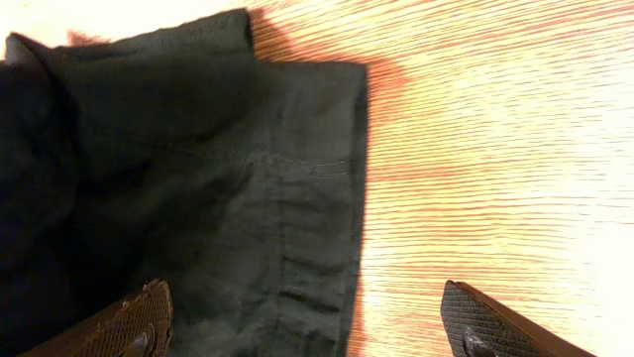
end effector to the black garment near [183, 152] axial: 0.13 m.
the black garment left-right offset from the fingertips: Left 0.09 m.
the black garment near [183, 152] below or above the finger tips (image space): Above.
